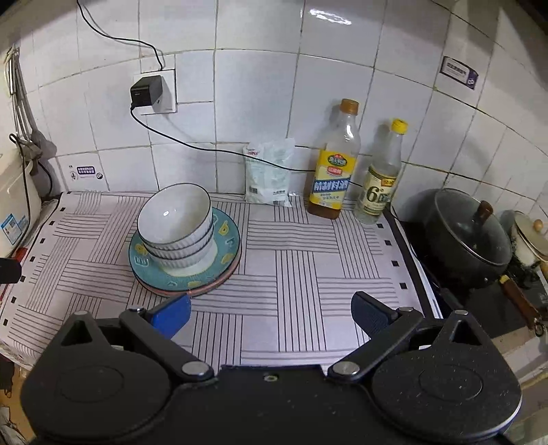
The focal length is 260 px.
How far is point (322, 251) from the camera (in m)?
0.49
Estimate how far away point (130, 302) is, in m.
0.38
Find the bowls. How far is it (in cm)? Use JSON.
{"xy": [175, 228], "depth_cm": 39.0}
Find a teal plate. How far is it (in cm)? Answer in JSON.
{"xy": [226, 240], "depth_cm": 45.1}
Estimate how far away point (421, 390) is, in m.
0.04
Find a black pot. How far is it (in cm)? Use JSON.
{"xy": [469, 236], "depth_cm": 46.1}
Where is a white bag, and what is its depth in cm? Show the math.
Pixel: (271, 175)
Edge pixels: (264, 204), (269, 141)
Size in the image = sqrt((269 - 264)^2 + (204 - 141)^2) = 63 px
Physical size ≈ 13.5 cm
Depth = focal length * physical size / size in the image = 260 * 13.5 / 63 = 55.7 cm
